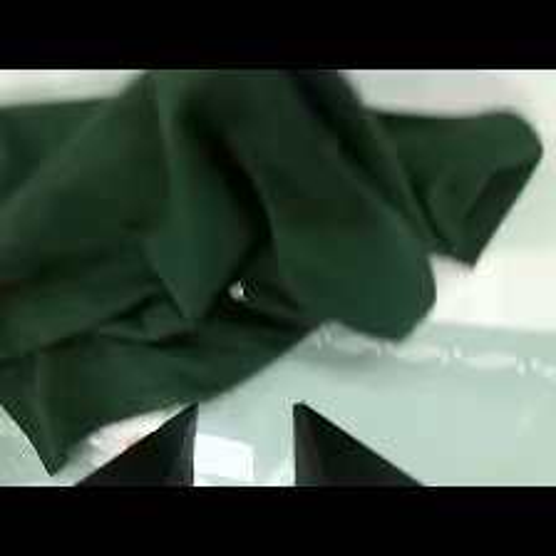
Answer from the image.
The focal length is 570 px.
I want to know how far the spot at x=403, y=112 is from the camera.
approx. 274 mm

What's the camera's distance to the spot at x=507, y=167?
approx. 256 mm

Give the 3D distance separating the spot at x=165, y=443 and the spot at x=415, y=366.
approx. 197 mm

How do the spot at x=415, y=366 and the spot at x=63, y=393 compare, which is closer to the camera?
the spot at x=415, y=366

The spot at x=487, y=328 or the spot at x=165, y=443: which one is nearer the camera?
the spot at x=165, y=443

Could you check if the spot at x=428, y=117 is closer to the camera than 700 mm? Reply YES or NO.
YES

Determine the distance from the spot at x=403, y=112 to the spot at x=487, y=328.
approx. 116 mm

